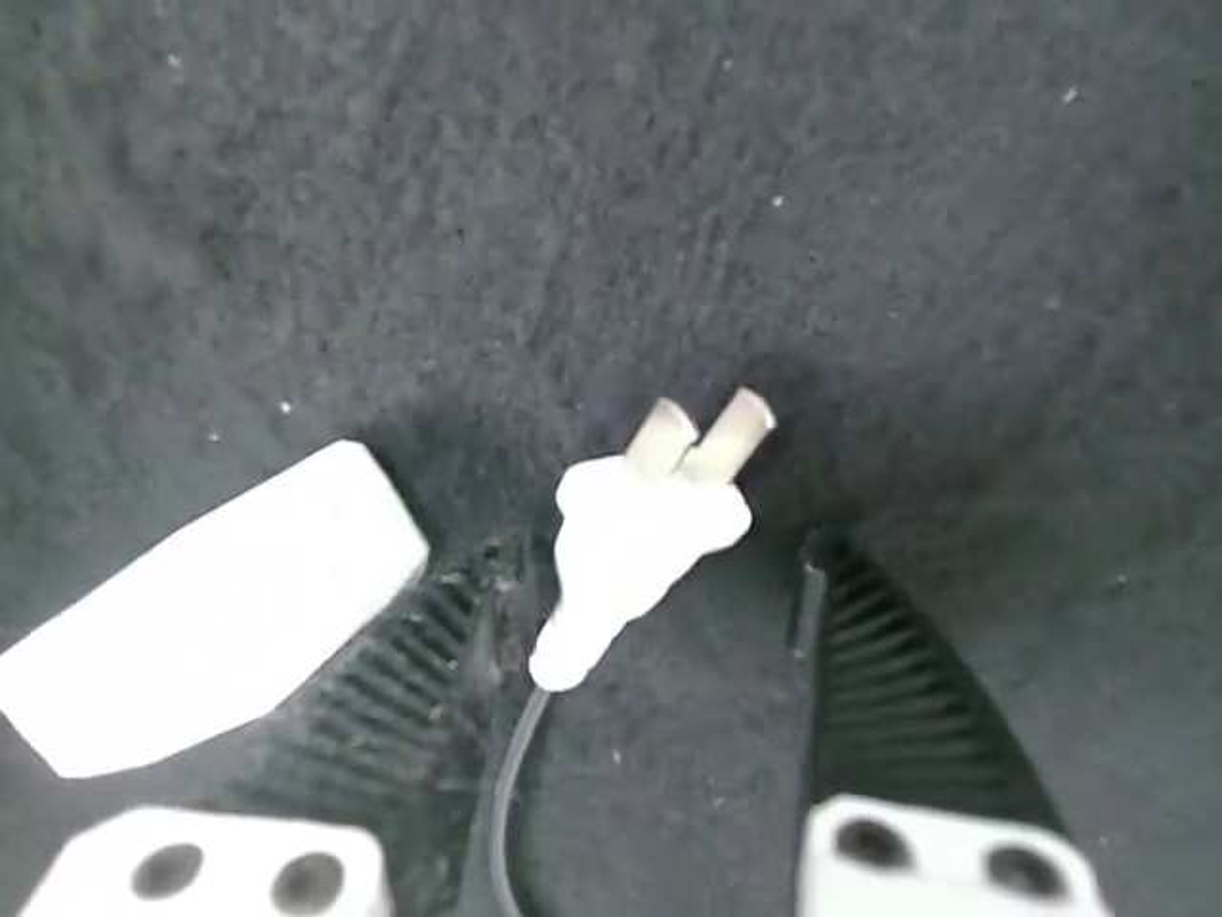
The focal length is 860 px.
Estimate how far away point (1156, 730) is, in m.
0.132
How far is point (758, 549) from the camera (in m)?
0.121
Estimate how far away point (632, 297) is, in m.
0.105
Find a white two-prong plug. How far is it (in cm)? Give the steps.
Position in the image: (638, 524)
Endpoints: (579, 462), (681, 576)
Span in the image = sqrt((681 - 579)**2 + (576 - 462)**2) = 153 px
Real span ~ 2.0 cm
Distance = focal length * real span / span in the image = 860 * 2.0 / 153 = 11.2 cm
